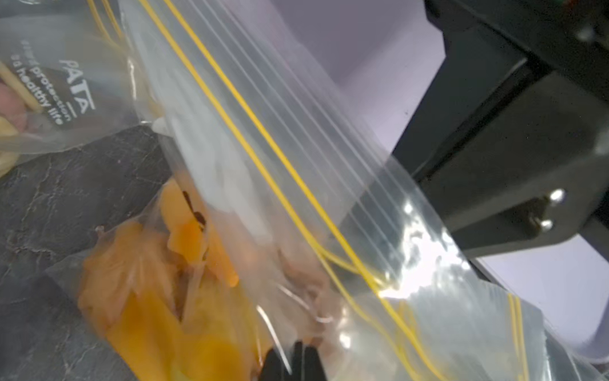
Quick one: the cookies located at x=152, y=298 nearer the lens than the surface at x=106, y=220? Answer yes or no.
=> yes
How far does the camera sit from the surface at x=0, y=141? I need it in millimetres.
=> 141 mm
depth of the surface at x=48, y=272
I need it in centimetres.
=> 17.5 cm
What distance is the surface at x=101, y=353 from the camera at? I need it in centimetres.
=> 17.7 cm
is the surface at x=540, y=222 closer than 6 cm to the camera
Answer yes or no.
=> no
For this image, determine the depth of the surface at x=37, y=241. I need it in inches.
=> 6.9 in
